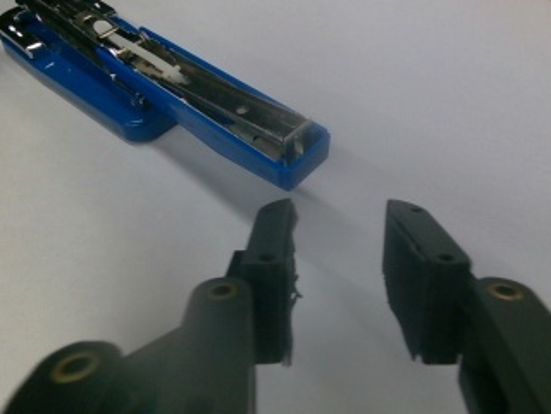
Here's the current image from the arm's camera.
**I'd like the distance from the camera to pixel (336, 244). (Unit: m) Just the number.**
0.143

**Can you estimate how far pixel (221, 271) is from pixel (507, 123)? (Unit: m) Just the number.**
0.152

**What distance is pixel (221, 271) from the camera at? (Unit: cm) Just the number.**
14.0

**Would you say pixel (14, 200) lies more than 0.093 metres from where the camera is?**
yes

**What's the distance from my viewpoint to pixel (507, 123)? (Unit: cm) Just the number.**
17.4

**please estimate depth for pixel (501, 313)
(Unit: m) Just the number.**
0.058

